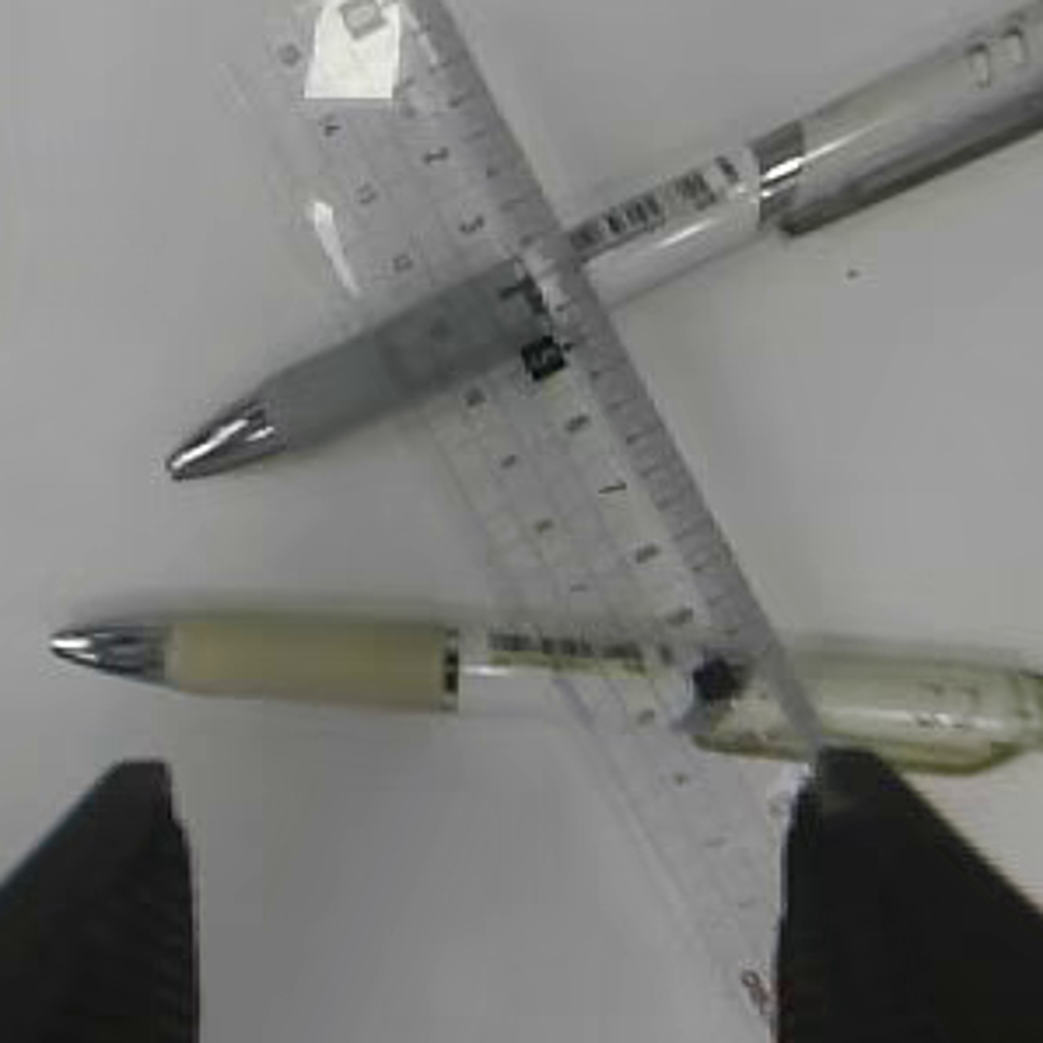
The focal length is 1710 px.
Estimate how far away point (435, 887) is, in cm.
24.9
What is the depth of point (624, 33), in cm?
23.3
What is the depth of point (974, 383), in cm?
24.1
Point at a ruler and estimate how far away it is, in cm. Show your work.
Location: (421, 194)
Edge pixels: (485, 536), (671, 438)
Size in pixels = √((671 - 485)² + (536 - 438)²) = 210 px
Real size ≈ 2.9 cm
Depth = focal length × real size / size in pixels = 1710 × 2.9 / 210 = 23.6 cm
